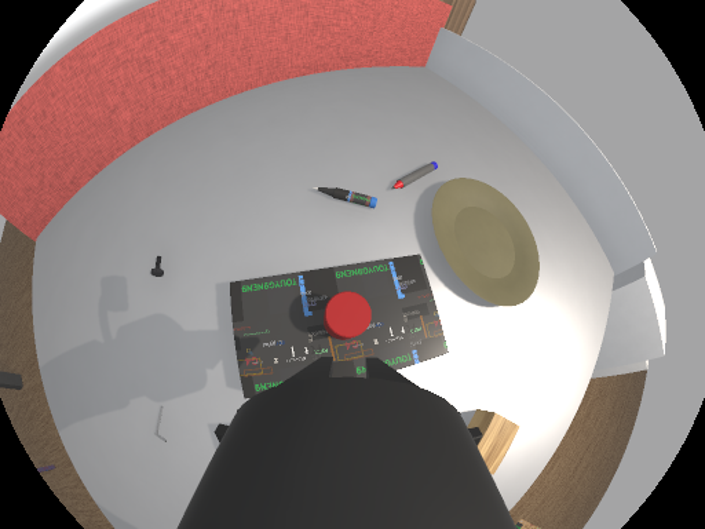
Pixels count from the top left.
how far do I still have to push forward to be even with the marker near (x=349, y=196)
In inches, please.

8.4in

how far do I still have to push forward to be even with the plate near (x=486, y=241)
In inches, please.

9.0in

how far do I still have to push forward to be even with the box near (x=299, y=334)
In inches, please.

3.4in

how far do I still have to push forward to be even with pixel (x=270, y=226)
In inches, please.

7.3in

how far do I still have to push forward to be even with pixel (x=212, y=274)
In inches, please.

5.4in

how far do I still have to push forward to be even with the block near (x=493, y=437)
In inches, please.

1.4in

